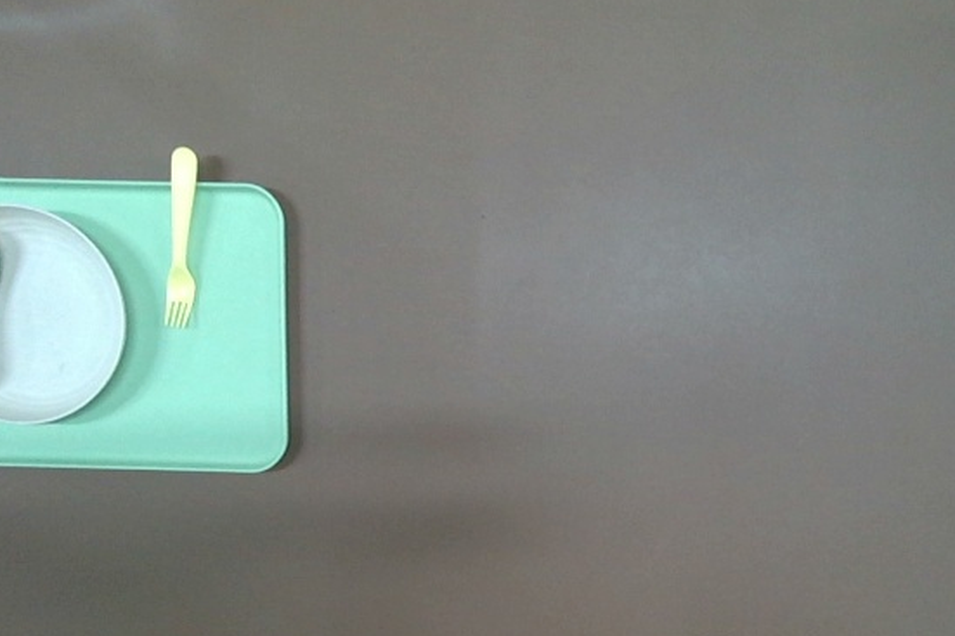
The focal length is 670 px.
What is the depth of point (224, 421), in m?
0.630
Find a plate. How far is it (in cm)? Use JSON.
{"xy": [54, 302], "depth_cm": 61.9}
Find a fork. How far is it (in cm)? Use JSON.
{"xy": [182, 168], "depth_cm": 58.7}
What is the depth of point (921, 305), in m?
0.610
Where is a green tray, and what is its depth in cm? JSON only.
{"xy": [193, 399], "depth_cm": 62.9}
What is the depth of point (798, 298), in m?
0.612
